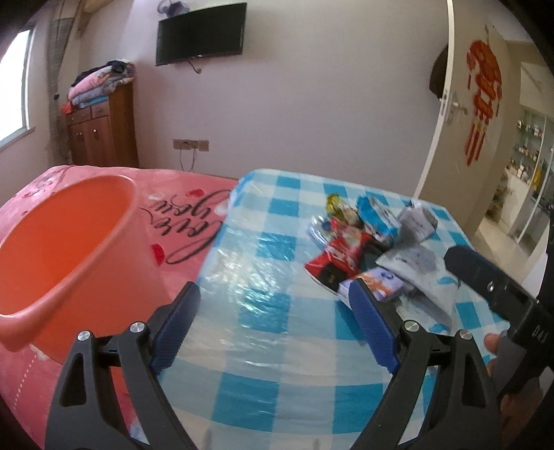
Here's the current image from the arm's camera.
Depth-wise, of pixel 370,178 and pixel 184,207, the nearer is pixel 184,207.
The distance separating pixel 370,178 and pixel 162,161 is roughly 178.5cm.
Looking through the camera, pixel 162,161 is about 170.3cm away.
Pixel 294,59 is at a depth of 106.9cm.
From where the picture was taken, pixel 275,54 is about 106.6cm away.
Checking pixel 367,306 against pixel 133,131, the farther from the camera turns out to be pixel 133,131.
The 3D distance between pixel 367,306 and pixel 294,59 comes to 149.6cm.
